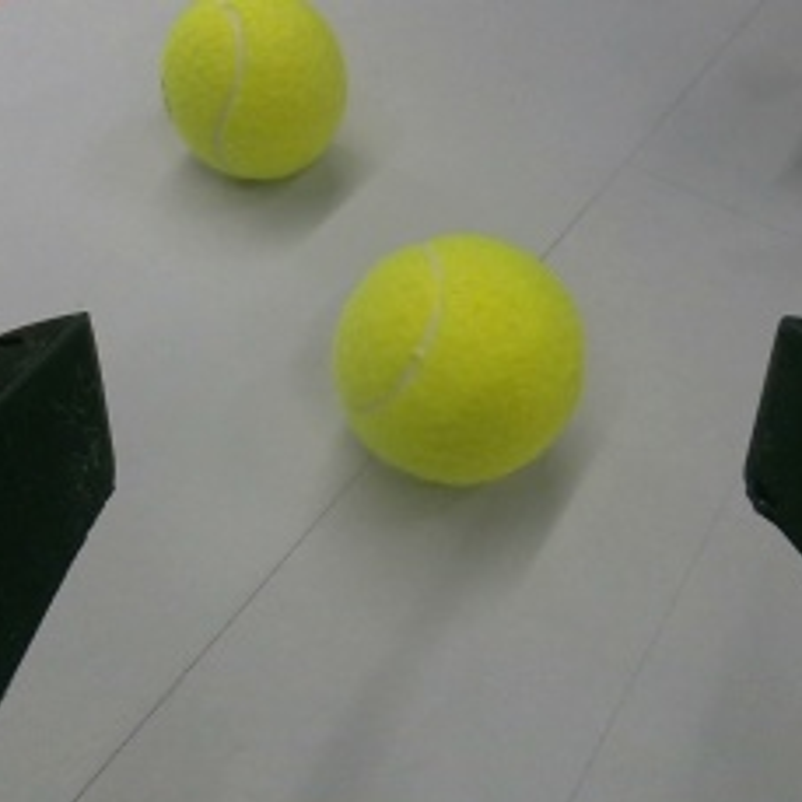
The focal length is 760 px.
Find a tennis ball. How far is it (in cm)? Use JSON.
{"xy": [457, 362], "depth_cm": 17.7}
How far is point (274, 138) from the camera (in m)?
0.261
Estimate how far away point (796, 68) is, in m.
0.356
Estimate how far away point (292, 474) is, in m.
0.222
